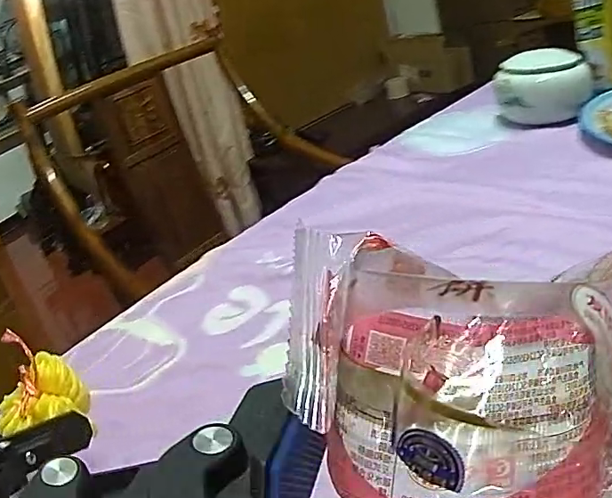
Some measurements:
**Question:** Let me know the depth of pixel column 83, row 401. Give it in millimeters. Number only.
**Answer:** 240

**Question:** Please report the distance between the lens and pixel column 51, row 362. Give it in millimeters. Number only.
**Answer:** 243

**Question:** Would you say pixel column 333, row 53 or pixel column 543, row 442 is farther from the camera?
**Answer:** pixel column 333, row 53

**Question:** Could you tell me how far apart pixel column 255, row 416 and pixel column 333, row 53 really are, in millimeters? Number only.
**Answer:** 2510

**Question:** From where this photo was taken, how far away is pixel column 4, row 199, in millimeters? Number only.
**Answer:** 4207

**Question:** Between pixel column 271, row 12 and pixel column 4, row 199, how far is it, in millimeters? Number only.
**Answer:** 3283

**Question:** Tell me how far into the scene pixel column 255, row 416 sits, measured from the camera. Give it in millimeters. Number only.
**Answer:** 99

